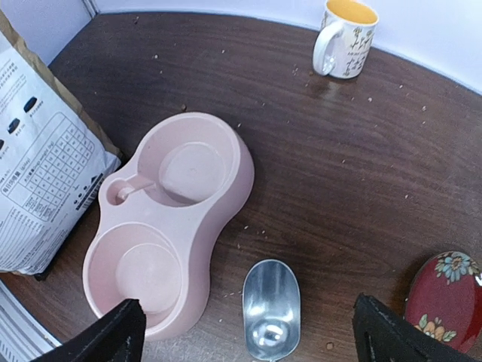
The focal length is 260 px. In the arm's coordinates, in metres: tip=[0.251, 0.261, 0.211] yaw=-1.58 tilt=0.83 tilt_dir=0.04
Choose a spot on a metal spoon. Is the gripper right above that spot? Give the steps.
Metal spoon: pixel (272, 305)
Where the gripper would land: (258, 299)
Gap right in the image ≈ 0.013 m
Gap up in the image ≈ -0.007 m
Image right, in the arm's axes = (cos(yaw), sin(yaw)) = (cos(-1.58), sin(-1.58)) = (-0.009, -1.000)
Image up, in the arm's axes = (-sin(yaw), cos(yaw)) = (1.000, -0.009)
Move = gap right × image right + gap up × image up = 0.013 × (-0.009, -1.000) + (-0.007) × (1.000, -0.009) = (-0.007, -0.013) m
Goal = tip + move = (0.251, 0.261) + (-0.007, -0.013) = (0.244, 0.248) m
Distance to move = √((-0.007)² + (-0.013)²) = 0.015 m
Lined up (within 0.02 m)? 0.015 < 0.02, so yes
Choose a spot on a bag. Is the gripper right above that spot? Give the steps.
Bag: pixel (57, 154)
Where the gripper would land: (258, 299)
Gap right in the image ≈ -0.213 m
Gap up in the image ≈ 0.134 m
Image right, in the arm's axes = (cos(yaw), sin(yaw)) = (cos(-1.58), sin(-1.58)) = (-0.009, -1.000)
Image up, in the arm's axes = (-sin(yaw), cos(yaw)) = (1.000, -0.009)
Move = gap right × image right + gap up × image up = -0.213 × (-0.009, -1.000) + 0.134 × (1.000, -0.009) = (0.136, 0.212) m
Goal = tip + move = (0.251, 0.261) + (0.136, 0.212) = (0.387, 0.473) m
Distance to move = √(0.136² + 0.212²) = 0.252 m
Lined up (within 0.02 m)? 0.252 ≥ 0.02, so no
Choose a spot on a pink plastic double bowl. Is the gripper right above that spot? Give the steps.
Pink plastic double bowl: pixel (168, 204)
Where the gripper would land: (258, 299)
Gap right in the image ≈ -0.101 m
Gap up in the image ≈ 0.105 m
Image right, in the arm's axes = (cos(yaw), sin(yaw)) = (cos(-1.58), sin(-1.58)) = (-0.009, -1.000)
Image up, in the arm's axes = (-sin(yaw), cos(yaw)) = (1.000, -0.009)
Move = gap right × image right + gap up × image up = -0.101 × (-0.009, -1.000) + 0.105 × (1.000, -0.009) = (0.106, 0.100) m
Goal = tip + move = (0.251, 0.261) + (0.106, 0.100) = (0.357, 0.361) m
Distance to move = √(0.106² + 0.100²) = 0.146 m
Lined up (within 0.02 m)? 0.146 ≥ 0.02, so no
